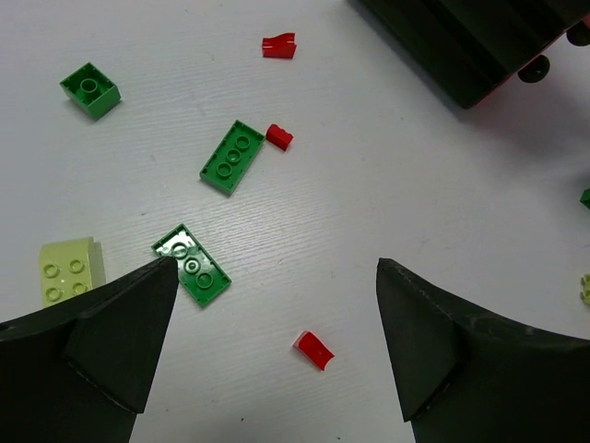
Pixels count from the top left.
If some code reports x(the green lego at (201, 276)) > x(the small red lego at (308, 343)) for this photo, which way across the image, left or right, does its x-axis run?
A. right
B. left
B
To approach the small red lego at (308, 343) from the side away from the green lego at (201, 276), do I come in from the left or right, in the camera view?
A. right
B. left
A
